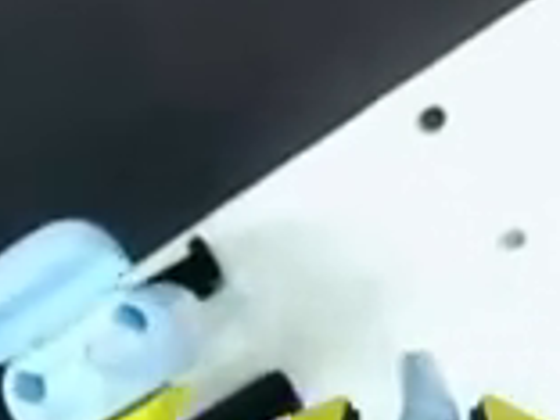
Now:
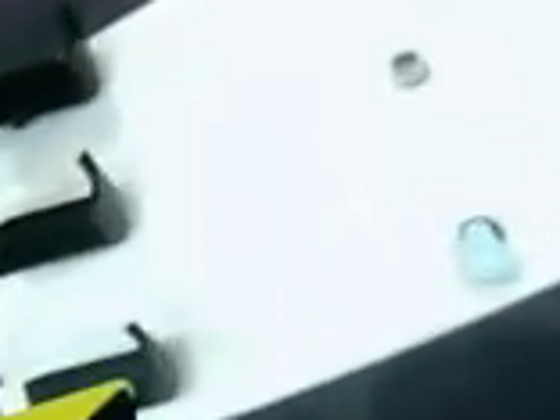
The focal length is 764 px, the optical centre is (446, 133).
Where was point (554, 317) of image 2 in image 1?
out of view
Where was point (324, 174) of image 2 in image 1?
[461, 331]
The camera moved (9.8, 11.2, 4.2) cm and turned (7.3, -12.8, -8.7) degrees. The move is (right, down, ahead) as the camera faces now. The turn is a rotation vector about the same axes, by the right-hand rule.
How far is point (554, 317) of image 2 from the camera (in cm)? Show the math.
In image 1: out of view, so can't triangulate
Depth by eye ≈ 22.1 cm
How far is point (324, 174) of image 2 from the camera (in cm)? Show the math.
In image 1: (461, 331)
Lens distortion: small
Corrected for the turn = (461, 331) rotated by (-7.3, 12.8, 8.7) degrees = (599, 459)
Disparity in y = 459 − 174 = 285 px
Pixels from centre = 459 − 133 = 326 px
Depth = (focal length × move down − pixels from centre × move ahead) / disparity = (764 × 11.2 − 326 × 4.2) / 285 = (8556.8 − 1369.2) / 285 = 7187.6 / 285 = 25.2 cm
